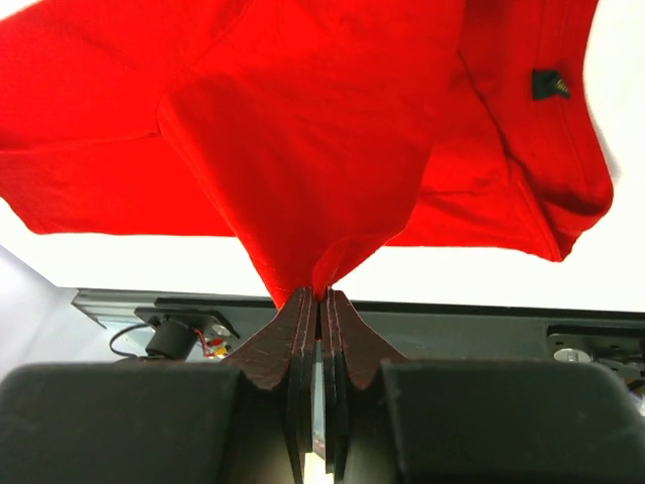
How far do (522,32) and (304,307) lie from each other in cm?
16.7

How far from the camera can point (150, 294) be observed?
0.60 meters

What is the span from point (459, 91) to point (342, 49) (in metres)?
0.07

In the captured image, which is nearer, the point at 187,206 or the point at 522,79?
the point at 522,79

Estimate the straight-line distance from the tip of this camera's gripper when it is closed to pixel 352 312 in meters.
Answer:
0.04

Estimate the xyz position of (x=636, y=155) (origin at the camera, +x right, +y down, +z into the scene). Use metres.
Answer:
(0.170, -0.046, 0.211)

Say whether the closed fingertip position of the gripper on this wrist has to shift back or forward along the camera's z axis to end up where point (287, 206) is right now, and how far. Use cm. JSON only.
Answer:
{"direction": "forward", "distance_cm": 3.1}

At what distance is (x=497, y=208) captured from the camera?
0.26 meters

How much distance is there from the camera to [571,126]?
207 mm

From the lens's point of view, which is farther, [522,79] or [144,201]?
[144,201]

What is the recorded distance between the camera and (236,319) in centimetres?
56.0

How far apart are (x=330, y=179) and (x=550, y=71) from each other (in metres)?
0.12

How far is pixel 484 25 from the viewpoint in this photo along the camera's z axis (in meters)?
0.19

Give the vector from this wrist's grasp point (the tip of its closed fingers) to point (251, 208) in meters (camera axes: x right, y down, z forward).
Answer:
(-0.028, -0.033, 0.029)

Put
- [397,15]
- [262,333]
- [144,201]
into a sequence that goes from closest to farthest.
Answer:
1. [262,333]
2. [397,15]
3. [144,201]

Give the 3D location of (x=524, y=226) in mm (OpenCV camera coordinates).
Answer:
(131, -9, 253)

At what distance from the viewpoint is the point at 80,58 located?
28.5cm

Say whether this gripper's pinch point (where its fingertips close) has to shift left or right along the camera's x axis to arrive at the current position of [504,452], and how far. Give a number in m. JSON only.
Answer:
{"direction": "right", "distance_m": 0.016}

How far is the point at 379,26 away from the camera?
0.18 meters

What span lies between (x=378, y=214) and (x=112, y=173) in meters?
0.31

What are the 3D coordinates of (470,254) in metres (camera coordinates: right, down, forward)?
(0.117, 0.011, 0.309)

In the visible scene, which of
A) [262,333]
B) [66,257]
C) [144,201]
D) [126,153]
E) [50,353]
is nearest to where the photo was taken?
[262,333]

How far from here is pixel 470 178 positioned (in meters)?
0.25

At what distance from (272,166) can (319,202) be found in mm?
27

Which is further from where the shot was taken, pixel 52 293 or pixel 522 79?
pixel 52 293

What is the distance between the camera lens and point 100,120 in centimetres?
32.8

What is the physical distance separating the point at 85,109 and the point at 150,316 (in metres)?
0.41
